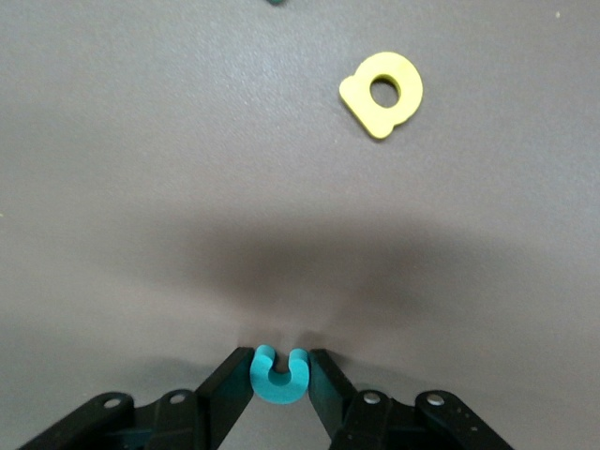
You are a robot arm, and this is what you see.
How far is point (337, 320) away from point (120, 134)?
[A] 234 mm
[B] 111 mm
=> B
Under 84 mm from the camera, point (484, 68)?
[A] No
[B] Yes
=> A
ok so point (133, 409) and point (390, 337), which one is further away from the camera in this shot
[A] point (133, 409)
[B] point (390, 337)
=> B
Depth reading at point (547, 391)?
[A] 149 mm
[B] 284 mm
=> A
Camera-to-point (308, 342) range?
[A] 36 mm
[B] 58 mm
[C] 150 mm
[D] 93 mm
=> C
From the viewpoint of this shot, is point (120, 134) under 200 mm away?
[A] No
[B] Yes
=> B
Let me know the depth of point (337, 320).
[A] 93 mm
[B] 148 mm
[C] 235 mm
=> B
